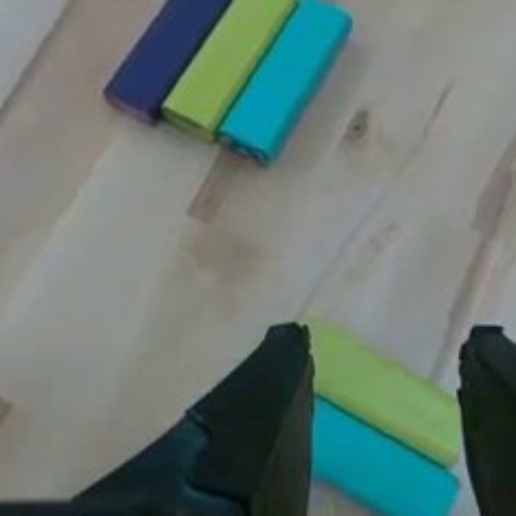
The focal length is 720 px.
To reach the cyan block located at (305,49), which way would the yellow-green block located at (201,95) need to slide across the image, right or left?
right
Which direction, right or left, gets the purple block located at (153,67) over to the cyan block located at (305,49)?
right
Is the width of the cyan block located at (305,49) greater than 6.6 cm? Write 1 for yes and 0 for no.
0
